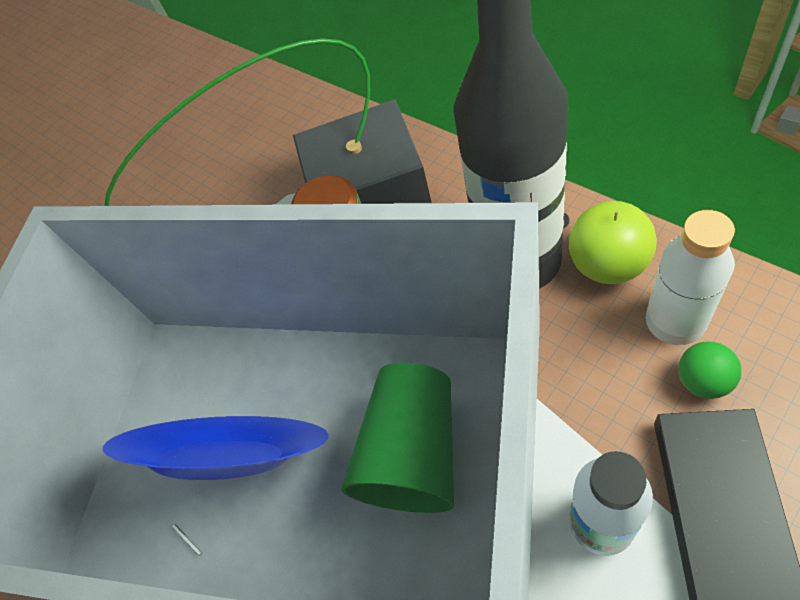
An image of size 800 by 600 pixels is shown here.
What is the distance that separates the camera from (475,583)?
0.452 metres

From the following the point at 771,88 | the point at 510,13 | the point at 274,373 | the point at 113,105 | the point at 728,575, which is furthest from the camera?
the point at 771,88

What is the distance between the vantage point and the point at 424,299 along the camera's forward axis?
505 millimetres

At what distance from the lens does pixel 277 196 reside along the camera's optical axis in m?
0.683

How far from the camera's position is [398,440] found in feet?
1.430

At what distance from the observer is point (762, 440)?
44.6cm

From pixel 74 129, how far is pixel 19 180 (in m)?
0.092

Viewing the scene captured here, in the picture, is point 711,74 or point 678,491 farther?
point 711,74

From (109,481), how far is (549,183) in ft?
1.436

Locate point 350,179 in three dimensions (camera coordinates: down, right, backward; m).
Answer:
(-0.110, -0.045, -0.584)

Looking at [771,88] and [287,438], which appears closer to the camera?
[287,438]

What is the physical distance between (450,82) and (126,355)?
1.628m

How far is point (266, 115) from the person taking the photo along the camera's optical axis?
2.471ft

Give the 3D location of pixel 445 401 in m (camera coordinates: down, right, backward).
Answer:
(0.075, 0.033, -0.469)

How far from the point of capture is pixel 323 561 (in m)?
0.480

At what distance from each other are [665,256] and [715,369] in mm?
89

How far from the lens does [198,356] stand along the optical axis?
1.952ft
